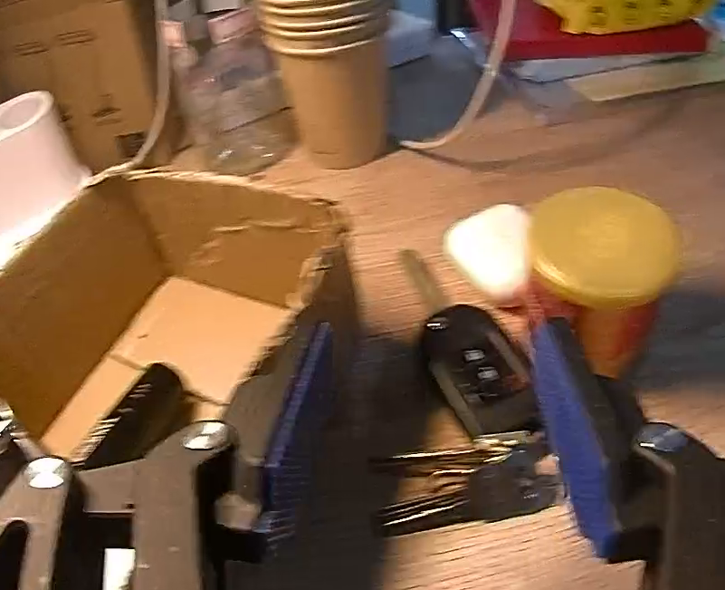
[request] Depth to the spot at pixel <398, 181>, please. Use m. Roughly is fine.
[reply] 0.32
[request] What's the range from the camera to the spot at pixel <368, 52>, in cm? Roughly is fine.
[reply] 28
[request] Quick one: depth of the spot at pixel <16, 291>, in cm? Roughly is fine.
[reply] 20
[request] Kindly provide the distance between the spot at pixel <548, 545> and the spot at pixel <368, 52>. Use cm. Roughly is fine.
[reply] 25
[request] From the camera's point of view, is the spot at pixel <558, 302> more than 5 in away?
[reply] Yes
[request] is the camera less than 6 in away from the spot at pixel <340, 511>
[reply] No
